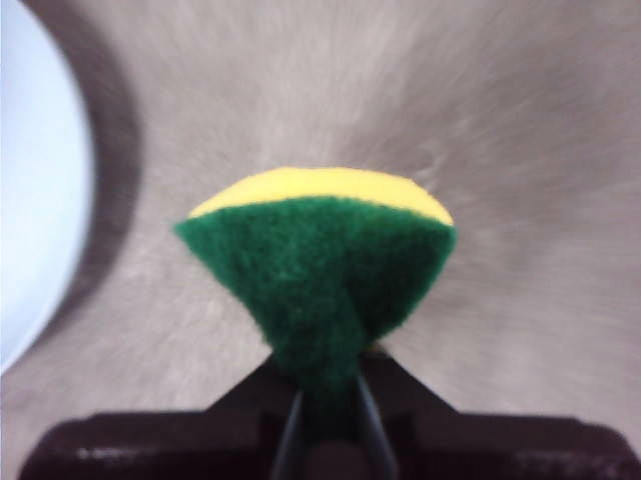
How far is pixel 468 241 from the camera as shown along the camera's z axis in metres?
0.200

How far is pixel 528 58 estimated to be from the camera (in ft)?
0.671

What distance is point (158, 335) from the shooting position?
0.199m

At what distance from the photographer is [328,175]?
0.362ft

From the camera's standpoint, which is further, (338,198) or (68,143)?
(68,143)

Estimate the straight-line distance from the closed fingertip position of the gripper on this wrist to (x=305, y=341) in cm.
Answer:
4.2

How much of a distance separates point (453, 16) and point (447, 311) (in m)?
0.134

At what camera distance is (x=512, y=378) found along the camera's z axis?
19.7 centimetres

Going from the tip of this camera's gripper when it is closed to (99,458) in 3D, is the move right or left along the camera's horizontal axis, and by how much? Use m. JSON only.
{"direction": "left", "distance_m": 0.027}

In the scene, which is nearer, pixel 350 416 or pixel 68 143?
pixel 350 416

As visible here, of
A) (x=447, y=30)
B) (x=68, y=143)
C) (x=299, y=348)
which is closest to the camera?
(x=299, y=348)

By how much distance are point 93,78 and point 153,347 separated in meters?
0.124

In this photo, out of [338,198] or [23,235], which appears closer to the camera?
[338,198]

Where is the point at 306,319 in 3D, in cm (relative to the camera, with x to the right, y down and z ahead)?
(-0.4, 1.7, 9.2)

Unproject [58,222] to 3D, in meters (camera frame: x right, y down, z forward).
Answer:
(-0.113, -0.007, 0.191)

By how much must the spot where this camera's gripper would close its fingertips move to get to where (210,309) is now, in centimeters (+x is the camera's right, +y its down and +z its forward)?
(-5.2, 0.6, 6.6)

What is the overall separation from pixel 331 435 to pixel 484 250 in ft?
0.421

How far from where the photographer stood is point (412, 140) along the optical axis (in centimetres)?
20.2

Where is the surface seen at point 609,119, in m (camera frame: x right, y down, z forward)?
(0.125, -0.053, 0.202)

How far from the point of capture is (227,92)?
0.669ft

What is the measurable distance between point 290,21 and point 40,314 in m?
0.162

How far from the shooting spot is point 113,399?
0.198 m

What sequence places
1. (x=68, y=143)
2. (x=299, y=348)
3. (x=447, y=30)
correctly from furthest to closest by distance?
(x=447, y=30) > (x=68, y=143) > (x=299, y=348)

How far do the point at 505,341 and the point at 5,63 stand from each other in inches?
9.73

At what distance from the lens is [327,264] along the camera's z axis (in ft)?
0.298

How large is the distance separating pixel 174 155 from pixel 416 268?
0.143 m

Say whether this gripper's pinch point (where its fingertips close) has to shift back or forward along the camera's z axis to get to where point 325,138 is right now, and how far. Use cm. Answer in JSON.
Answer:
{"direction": "forward", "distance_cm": 6.8}
